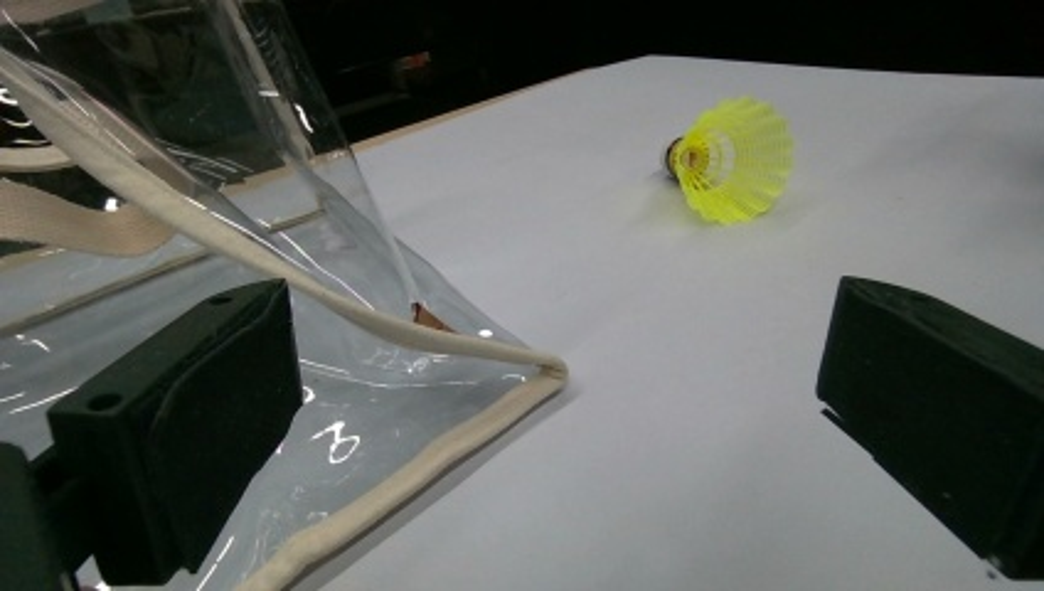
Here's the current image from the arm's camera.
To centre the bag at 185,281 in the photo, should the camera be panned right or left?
left
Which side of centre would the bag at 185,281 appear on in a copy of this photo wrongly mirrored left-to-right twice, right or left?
left
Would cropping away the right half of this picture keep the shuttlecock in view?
no
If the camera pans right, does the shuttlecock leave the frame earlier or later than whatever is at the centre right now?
later
